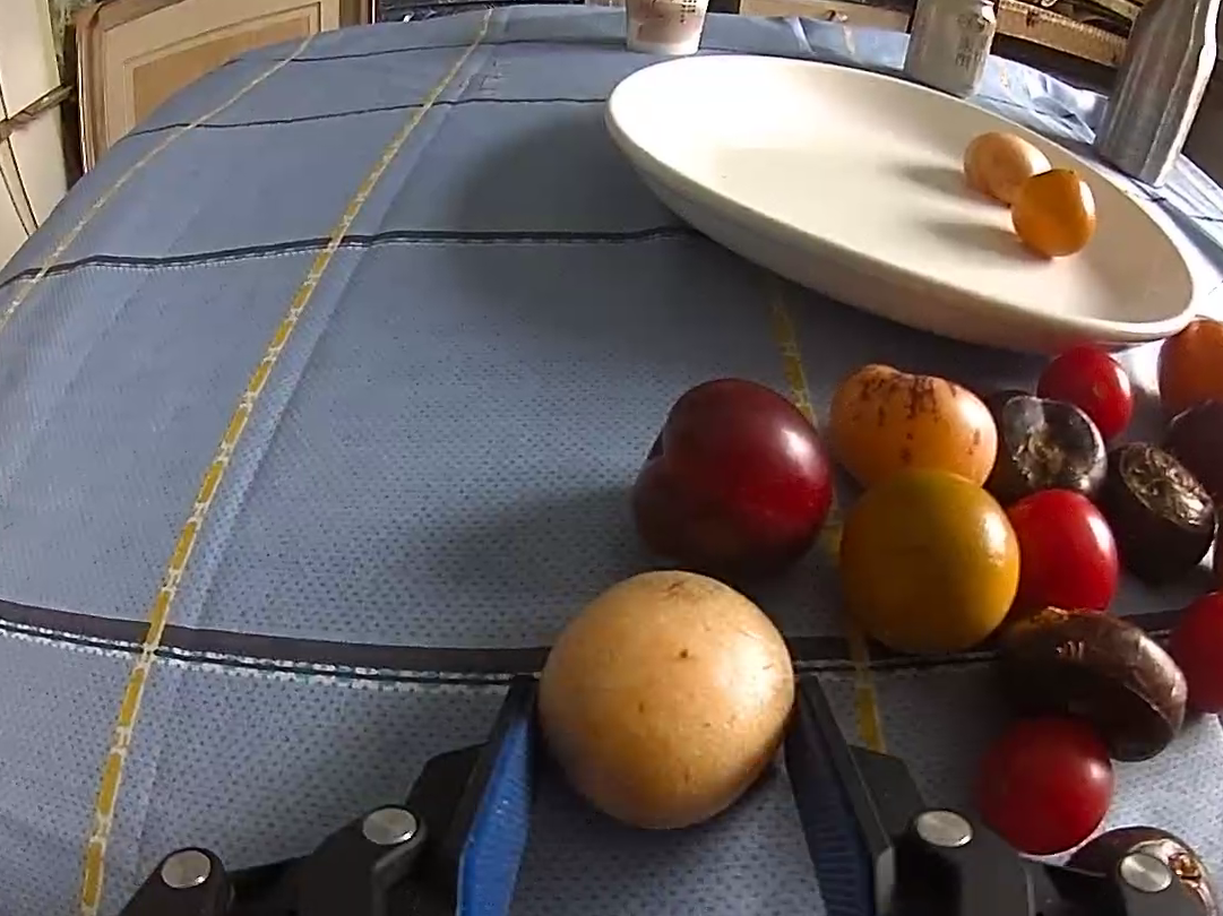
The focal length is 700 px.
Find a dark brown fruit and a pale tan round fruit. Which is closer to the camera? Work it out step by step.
Dark brown fruit: pixel (1161, 512), depth ≈ 14.9 cm
Pale tan round fruit: pixel (664, 697), depth ≈ 10.0 cm
Compare the depths: 10.0 < 14.9
Answer: pale tan round fruit
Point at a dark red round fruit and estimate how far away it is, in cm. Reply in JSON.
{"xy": [1048, 778], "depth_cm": 10.3}
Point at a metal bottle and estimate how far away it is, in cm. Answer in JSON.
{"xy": [1168, 63], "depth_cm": 33.1}
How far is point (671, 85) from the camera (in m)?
0.27
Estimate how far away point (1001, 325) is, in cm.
17.1
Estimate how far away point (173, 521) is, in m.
0.14
